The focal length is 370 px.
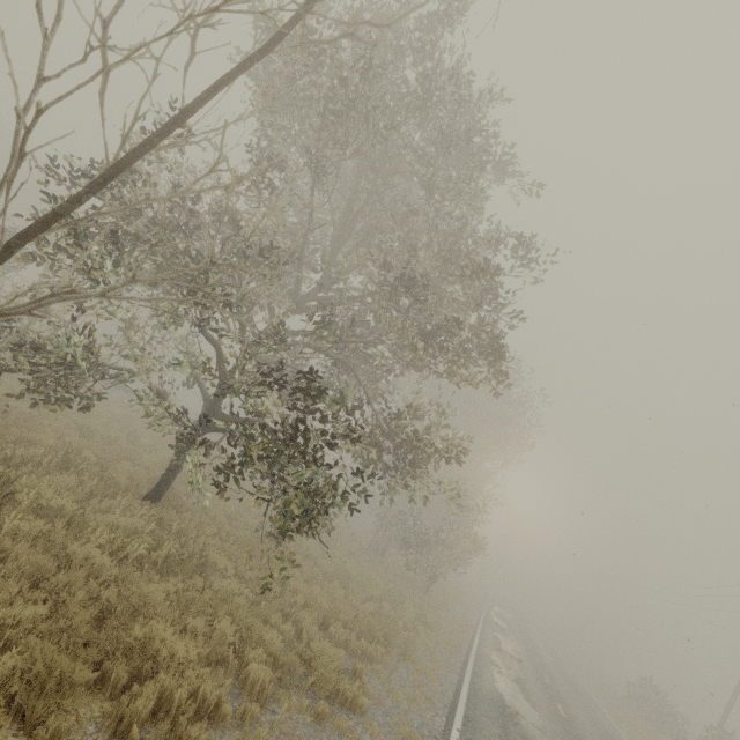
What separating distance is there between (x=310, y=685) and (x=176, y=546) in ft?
12.9

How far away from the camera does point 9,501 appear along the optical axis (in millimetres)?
6695

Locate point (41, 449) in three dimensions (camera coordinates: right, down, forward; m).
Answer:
(-8.04, 1.93, 9.04)

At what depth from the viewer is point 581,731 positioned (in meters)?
13.6

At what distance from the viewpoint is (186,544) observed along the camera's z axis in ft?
27.7

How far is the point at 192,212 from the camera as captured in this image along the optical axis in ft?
28.3

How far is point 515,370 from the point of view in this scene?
87.7 feet

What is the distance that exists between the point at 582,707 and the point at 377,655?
15.4 m

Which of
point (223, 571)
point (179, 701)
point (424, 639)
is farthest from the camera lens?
point (424, 639)

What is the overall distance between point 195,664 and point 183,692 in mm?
1009

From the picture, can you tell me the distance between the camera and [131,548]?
7086 millimetres

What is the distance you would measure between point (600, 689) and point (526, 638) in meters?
5.31

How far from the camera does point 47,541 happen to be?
20.3 ft

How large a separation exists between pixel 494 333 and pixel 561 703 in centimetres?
1736

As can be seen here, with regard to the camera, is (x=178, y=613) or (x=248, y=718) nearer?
(x=248, y=718)

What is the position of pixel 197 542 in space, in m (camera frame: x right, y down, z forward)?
(-4.44, 4.44, 9.51)

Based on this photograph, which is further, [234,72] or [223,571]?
[223,571]

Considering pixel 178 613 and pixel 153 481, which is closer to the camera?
pixel 178 613

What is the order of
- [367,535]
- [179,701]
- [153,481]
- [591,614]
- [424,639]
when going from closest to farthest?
[179,701]
[153,481]
[424,639]
[367,535]
[591,614]

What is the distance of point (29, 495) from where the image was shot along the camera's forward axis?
668 cm

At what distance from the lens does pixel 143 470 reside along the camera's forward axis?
12.9m
